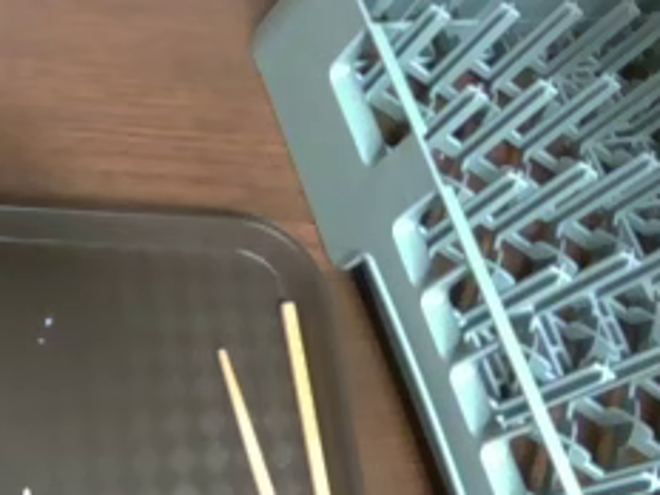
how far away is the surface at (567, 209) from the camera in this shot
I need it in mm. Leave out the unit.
613
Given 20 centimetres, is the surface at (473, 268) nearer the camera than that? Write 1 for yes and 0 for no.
0
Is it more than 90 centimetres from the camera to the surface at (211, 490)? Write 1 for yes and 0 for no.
0
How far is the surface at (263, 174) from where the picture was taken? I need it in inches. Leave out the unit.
21.0
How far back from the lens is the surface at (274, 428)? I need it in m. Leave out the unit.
0.467
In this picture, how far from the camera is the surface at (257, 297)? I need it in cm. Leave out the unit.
49.5
